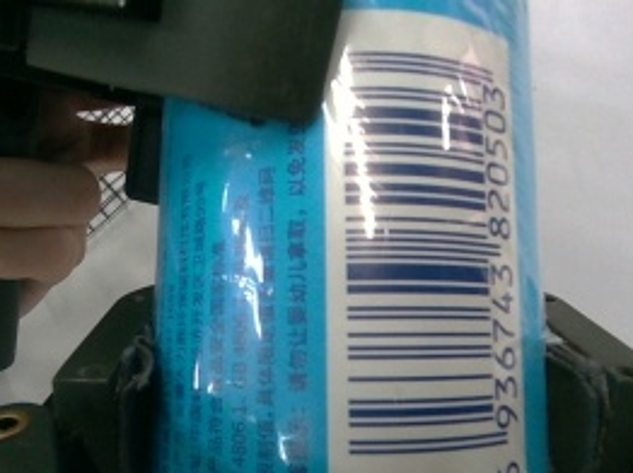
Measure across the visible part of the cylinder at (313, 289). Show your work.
Real span ≈ 5.2 cm
Edge pixels: (160, 289), (537, 289)
Span in pixels = 537 - 160 = 377 px
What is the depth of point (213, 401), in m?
0.065
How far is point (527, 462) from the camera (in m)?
0.068
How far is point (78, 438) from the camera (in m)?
0.068
